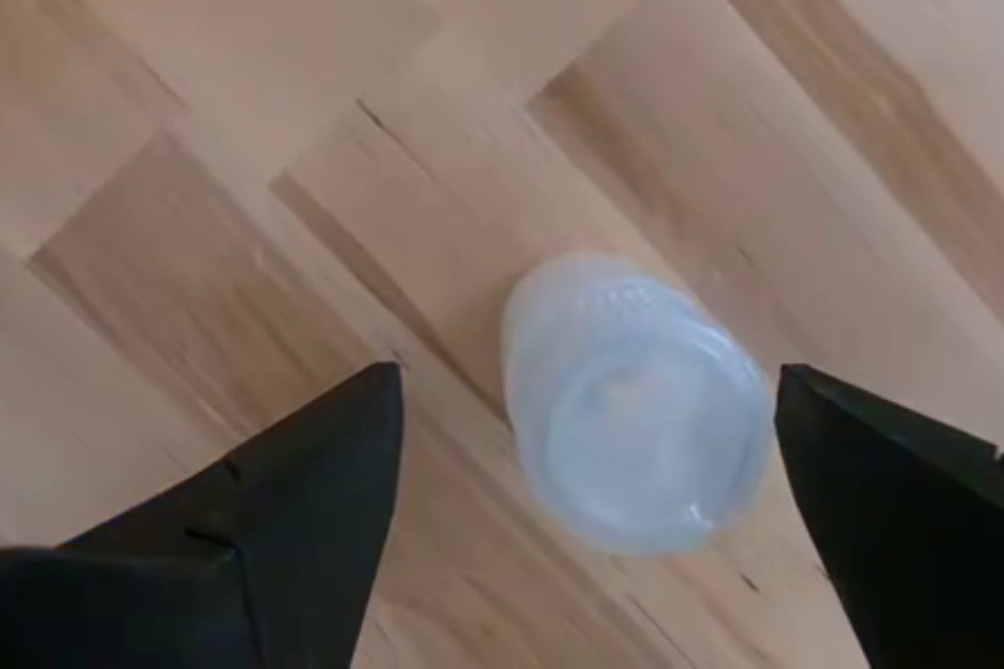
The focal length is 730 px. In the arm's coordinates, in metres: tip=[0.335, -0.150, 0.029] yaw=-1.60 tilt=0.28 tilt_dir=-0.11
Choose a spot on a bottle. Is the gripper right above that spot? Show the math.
Bottle: pixel (636, 387)
Spot straight below the gripper: (598, 391)
Error right in the picture ≈ 0.002 m
Error up in the picture ≈ 0.006 m
Picture right, in the arm's axes = (cos(yaw), sin(yaw)) = (cos(-1.60), sin(-1.60)) = (-0.029, -1.000)
Picture up, in the arm's axes = (-sin(yaw), cos(yaw)) = (1.000, -0.029)
Move = error right × picture right + error up × picture up = 0.002 × (-0.029, -1.000) + 0.006 × (1.000, -0.029) = (0.006, -0.002) m
Goal = tip + move = (0.335, -0.150) + (0.006, -0.002) = (0.341, -0.152) m
Distance to move = √(0.006² + (-0.002)²) = 0.006 m
Lined up (within 0.02 m)? 0.006 < 0.02, so yes
